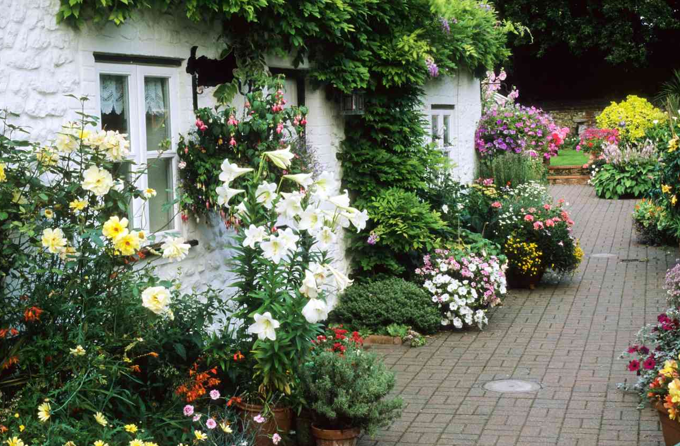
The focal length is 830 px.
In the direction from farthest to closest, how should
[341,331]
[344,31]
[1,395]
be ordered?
1. [344,31]
2. [341,331]
3. [1,395]

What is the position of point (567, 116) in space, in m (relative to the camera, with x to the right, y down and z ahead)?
(8.50, -3.98, 31.08)

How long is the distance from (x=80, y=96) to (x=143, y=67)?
0.72 m

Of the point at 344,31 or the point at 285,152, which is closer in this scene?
the point at 285,152

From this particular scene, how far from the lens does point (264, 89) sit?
759 cm

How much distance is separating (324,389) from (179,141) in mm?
2516

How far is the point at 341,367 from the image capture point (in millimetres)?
5284

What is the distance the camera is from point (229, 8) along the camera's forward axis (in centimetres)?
643

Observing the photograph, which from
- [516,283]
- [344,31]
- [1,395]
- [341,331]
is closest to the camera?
[1,395]

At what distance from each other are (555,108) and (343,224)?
91.5 ft

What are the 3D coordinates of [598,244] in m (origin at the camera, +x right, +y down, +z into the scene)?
(4.40, 0.36, 14.13)

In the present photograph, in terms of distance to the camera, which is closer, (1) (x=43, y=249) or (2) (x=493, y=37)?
(1) (x=43, y=249)

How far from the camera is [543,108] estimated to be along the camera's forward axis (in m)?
31.8

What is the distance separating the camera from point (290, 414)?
5467mm

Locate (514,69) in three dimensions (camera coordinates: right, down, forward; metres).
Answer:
(6.98, -6.11, 33.11)

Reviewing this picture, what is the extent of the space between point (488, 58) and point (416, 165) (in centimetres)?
341

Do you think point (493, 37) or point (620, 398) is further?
point (493, 37)

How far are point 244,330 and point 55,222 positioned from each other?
1.38m

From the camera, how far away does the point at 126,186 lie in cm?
547

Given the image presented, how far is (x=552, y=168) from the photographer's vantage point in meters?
22.9

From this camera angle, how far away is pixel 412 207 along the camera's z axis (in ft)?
30.2

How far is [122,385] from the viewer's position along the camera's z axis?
4.99 metres

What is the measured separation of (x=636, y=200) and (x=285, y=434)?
1568 cm
